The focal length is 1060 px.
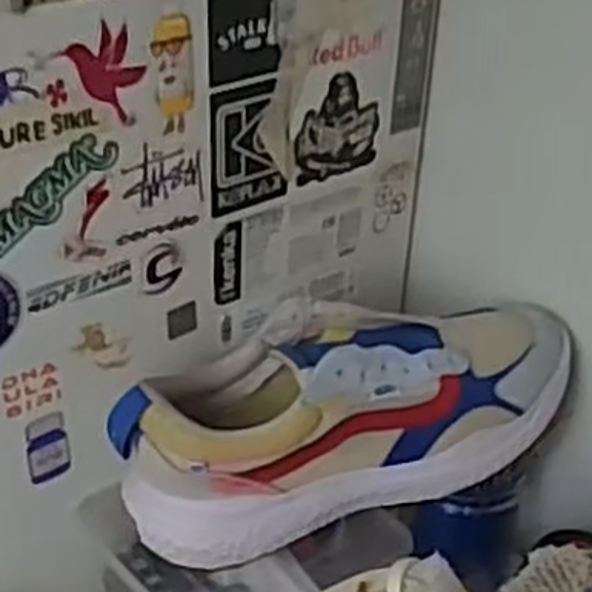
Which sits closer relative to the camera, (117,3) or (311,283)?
(117,3)

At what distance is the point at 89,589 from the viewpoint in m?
0.68

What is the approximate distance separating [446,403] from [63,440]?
232 millimetres

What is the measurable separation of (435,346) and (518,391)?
0.06 metres

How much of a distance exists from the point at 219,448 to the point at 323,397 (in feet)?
0.21

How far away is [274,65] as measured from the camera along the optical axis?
627 millimetres

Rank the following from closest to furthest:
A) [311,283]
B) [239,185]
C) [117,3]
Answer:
[117,3] → [239,185] → [311,283]

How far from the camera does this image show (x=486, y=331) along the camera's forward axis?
0.67 metres

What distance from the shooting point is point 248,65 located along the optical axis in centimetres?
61.5

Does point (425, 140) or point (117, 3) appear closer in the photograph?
point (117, 3)

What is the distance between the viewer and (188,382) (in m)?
0.61

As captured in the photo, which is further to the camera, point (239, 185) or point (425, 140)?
point (425, 140)

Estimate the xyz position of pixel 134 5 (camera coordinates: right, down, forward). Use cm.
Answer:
(-8.0, -14.4, 55.4)

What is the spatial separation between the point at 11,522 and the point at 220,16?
0.32 m

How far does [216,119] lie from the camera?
61.7cm

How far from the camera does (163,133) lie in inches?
23.50

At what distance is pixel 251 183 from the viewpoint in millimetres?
654

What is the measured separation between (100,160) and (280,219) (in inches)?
5.77

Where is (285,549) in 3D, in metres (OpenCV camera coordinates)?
(-0.007, 0.158, 0.645)

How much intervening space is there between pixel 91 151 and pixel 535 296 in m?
0.31

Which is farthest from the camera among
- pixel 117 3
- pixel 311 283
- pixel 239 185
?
pixel 311 283

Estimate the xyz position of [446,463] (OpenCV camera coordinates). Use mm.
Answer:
(91, 101, 626)

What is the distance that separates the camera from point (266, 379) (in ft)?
2.14
